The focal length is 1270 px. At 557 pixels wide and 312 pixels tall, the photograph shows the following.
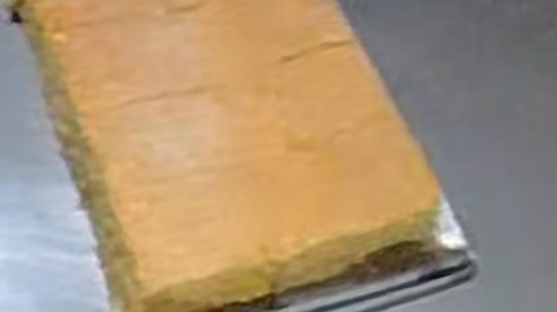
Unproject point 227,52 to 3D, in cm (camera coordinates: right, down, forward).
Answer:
(-2.6, -5.2, 64.3)

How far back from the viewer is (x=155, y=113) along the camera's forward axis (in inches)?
24.01

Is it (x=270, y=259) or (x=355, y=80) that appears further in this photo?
(x=355, y=80)

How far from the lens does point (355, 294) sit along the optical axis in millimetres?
626

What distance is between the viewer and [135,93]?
0.62 meters

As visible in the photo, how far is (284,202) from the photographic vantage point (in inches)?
23.02

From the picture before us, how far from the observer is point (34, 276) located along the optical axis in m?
0.63

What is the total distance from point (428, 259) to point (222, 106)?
127mm

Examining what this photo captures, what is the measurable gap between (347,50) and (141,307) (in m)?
0.17

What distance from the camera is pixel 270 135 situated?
611 mm

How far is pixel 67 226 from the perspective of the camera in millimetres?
637

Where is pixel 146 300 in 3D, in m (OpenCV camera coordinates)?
(-0.059, 0.065, 0.569)

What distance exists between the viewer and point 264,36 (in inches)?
25.69

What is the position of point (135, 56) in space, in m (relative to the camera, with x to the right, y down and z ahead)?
(-0.072, -0.050, 0.636)

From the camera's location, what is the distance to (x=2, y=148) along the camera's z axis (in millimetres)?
664

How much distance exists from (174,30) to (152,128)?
0.07 m

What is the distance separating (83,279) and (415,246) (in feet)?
0.54

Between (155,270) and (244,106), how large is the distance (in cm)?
10.4

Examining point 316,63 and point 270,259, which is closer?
point 270,259
